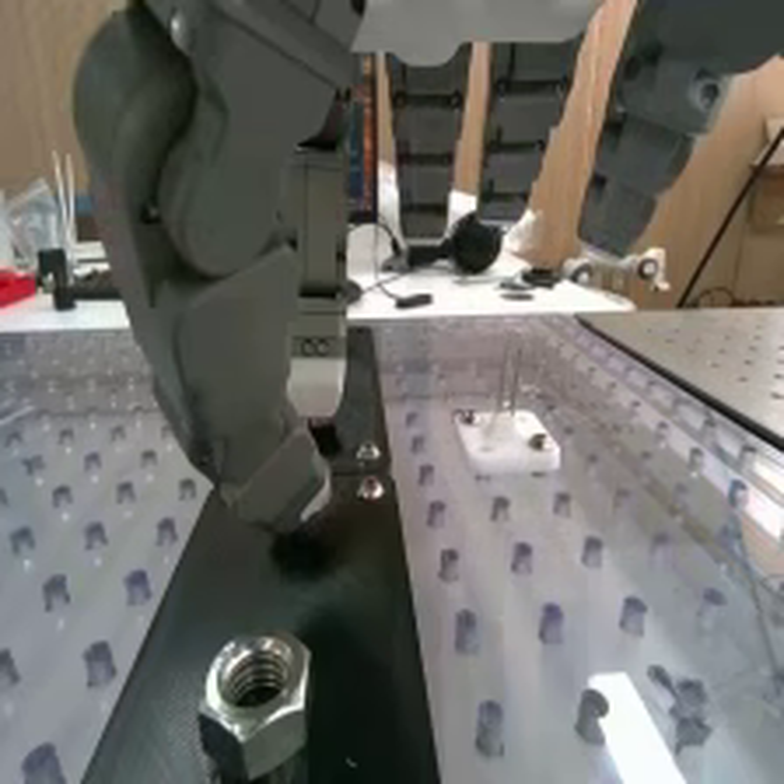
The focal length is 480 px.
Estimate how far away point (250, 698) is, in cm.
9.3
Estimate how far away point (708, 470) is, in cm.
20.1
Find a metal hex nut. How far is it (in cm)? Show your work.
Location: (232, 726)
Edges: (201, 707), (306, 707)
Size in the image = 306 - 201 = 105 px
Real size: about 1.8 cm
Distance = focal length * real size / size in the image = 480 * 1.8 / 105 = 8.2 cm
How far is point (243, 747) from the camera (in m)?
0.08
